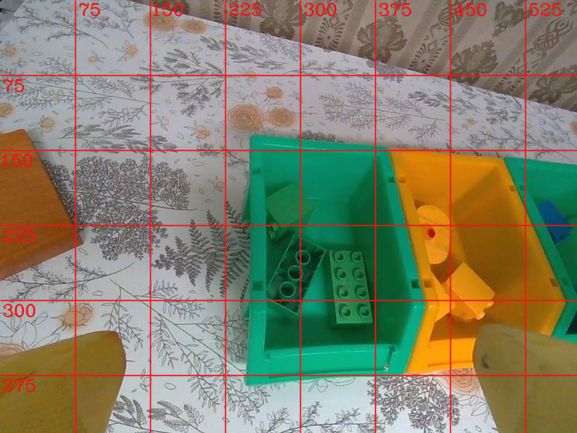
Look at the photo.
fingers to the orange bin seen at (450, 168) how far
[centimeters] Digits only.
28.7
